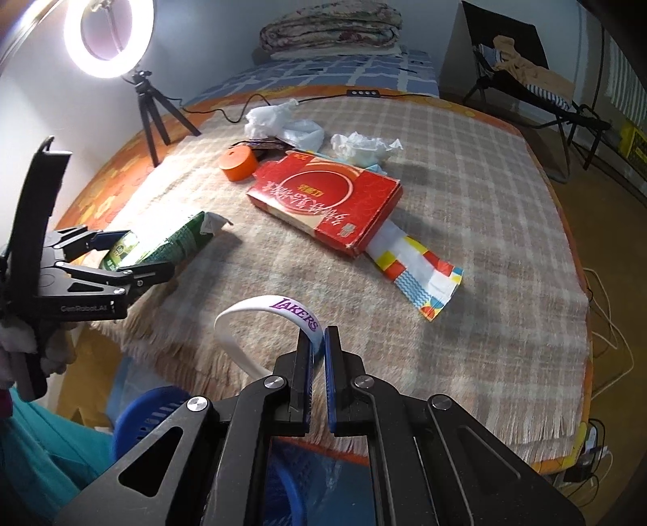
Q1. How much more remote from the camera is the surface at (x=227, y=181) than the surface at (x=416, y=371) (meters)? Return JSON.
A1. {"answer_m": 0.138}

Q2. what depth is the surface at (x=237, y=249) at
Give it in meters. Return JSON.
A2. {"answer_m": 0.227}

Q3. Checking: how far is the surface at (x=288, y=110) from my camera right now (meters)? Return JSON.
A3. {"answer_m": 0.297}

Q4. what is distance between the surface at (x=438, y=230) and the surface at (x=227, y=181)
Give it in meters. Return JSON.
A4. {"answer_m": 0.254}

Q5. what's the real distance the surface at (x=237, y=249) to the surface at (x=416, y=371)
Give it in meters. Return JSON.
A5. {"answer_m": 0.186}

